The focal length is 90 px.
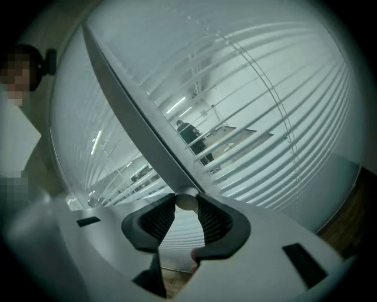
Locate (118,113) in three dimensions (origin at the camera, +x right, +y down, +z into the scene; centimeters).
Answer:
(-8.7, -4.6, 9.1)

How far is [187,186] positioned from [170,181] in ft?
0.08

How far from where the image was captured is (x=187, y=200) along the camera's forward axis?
94 mm

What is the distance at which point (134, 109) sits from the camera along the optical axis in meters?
0.08

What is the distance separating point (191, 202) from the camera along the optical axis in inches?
3.70

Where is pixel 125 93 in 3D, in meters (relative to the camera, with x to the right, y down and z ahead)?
(-0.072, -0.064, 0.080)

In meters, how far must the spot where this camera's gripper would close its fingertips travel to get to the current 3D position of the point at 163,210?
0.04

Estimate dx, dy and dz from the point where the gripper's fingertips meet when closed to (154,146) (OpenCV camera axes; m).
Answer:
(-0.029, -0.056, -0.014)

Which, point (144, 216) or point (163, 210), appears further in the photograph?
point (163, 210)

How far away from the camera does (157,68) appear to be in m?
0.09

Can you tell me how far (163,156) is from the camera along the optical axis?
0.307 feet

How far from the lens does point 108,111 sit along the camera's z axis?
12.1 cm

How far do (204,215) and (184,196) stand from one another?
0.100 feet

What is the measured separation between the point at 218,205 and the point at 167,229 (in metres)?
0.06

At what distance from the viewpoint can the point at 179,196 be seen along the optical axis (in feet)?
0.31

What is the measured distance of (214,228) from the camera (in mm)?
63

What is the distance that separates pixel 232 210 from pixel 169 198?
0.202 ft

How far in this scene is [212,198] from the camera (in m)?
0.08

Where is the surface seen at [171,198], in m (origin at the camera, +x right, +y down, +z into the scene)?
(-0.018, 0.052, 0.089)

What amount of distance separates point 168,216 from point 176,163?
0.06 m

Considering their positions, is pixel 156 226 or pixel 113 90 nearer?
pixel 156 226

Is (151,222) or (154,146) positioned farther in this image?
(154,146)

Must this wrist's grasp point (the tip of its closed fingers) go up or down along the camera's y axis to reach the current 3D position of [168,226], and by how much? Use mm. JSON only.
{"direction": "down", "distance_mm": 34}
